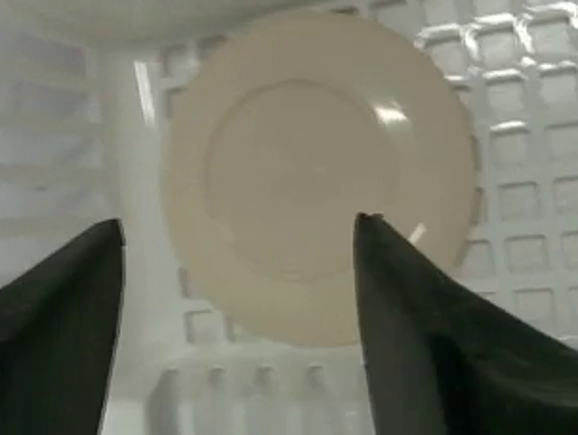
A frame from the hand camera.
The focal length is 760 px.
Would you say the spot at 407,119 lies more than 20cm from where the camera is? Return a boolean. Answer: true
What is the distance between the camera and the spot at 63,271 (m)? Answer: 0.115
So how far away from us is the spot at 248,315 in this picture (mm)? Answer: 355
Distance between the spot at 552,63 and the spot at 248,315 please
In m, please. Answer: 0.173
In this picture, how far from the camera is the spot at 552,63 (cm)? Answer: 30.3
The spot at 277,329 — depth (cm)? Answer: 35.1
